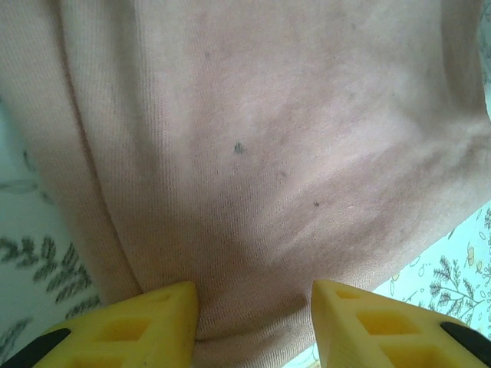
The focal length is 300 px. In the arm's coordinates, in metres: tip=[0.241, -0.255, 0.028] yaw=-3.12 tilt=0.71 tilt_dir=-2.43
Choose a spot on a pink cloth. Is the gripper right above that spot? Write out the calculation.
Pink cloth: pixel (251, 149)
Where the gripper would land: (243, 288)
Gap right in the image ≈ 0.007 m
Gap up in the image ≈ 0.046 m
Image right, in the arm's axes = (cos(yaw), sin(yaw)) = (cos(-3.12), sin(-3.12)) = (-1.000, -0.022)
Image up, in the arm's axes = (-sin(yaw), cos(yaw)) = (0.022, -1.000)
Move = gap right × image right + gap up × image up = 0.007 × (-1.000, -0.022) + 0.046 × (0.022, -1.000) = (-0.006, -0.046) m
Goal = tip + move = (0.241, -0.255) + (-0.006, -0.046) = (0.235, -0.301) m
Length of the move = √((-0.006)² + (-0.046)²) = 0.046 m
Lined up (within 0.02 m)? 0.046 ≥ 0.02, so no
